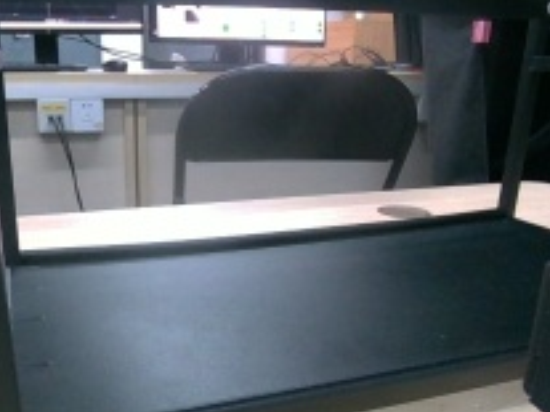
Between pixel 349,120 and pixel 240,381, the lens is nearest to pixel 240,381.
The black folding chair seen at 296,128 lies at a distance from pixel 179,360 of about 89.0 centimetres.
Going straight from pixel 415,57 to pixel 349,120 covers 102.2 centimetres.
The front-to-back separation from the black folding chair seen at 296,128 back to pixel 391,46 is 114.3 centimetres.
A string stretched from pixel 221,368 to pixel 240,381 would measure 1.4 centimetres.
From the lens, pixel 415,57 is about 204.2 centimetres away.
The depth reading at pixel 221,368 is 24.6 centimetres.
